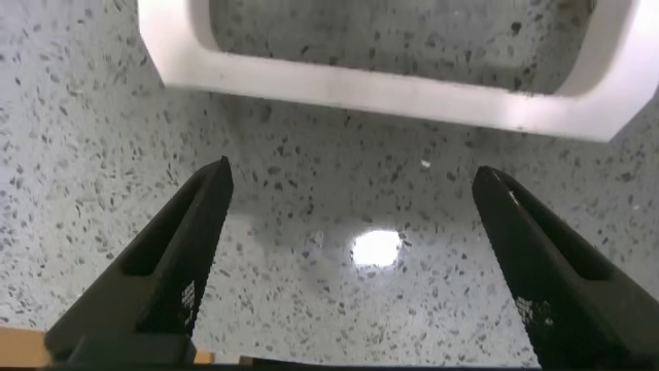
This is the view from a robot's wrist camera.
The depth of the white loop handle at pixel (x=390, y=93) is 10 cm.
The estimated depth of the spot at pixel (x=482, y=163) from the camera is 13 cm.
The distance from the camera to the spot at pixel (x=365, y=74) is 9 cm.
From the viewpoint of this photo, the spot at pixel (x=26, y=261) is 15 cm away.
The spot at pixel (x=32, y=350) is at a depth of 17 cm.
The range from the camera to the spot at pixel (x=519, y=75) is 12 cm.
